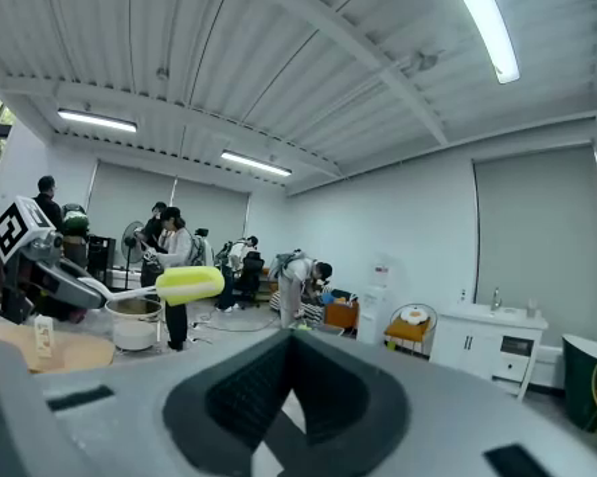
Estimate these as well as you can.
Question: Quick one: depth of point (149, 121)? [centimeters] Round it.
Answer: About 235 cm.

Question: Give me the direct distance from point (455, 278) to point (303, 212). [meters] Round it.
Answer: About 3.33 m.

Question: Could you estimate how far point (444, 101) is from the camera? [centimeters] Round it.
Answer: About 159 cm.

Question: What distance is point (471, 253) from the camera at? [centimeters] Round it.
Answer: About 193 cm.

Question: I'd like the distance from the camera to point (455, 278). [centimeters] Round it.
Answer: About 204 cm.

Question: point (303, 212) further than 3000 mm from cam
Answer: Yes.

